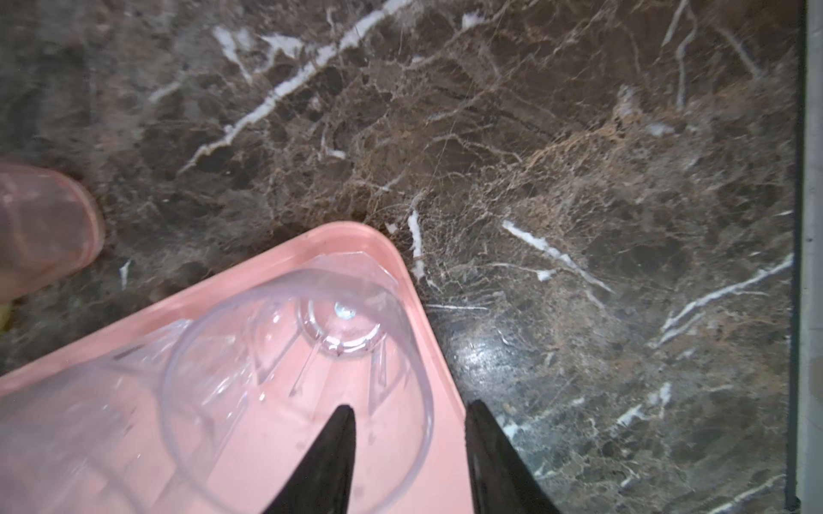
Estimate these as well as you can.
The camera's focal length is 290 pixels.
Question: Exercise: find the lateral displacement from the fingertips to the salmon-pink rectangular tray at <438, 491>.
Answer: 0.8 in to the right

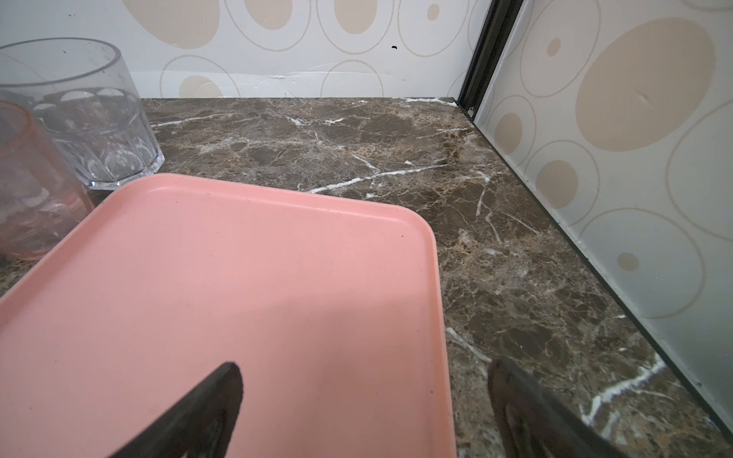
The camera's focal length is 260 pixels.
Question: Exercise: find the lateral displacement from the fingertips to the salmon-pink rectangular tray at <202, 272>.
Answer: 4.6 in to the left

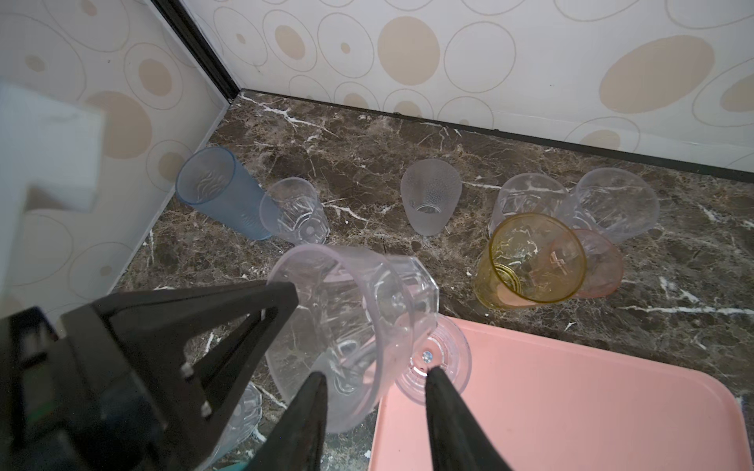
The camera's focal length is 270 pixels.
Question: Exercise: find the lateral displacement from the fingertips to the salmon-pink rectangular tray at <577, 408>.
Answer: 9.4 in to the right

